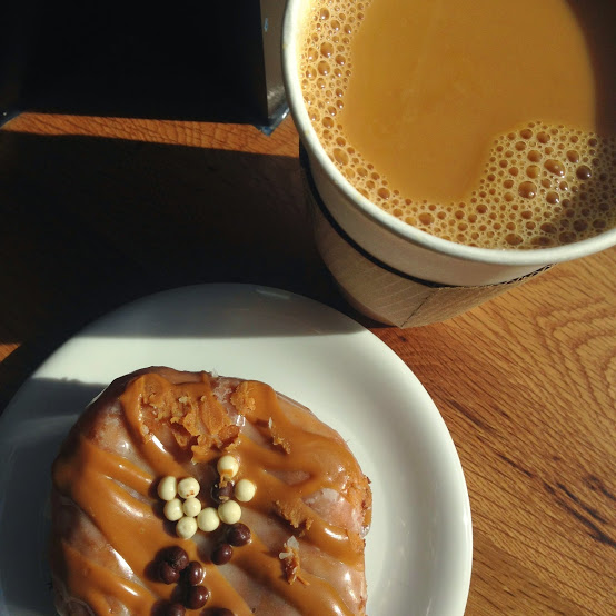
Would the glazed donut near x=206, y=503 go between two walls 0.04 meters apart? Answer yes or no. No
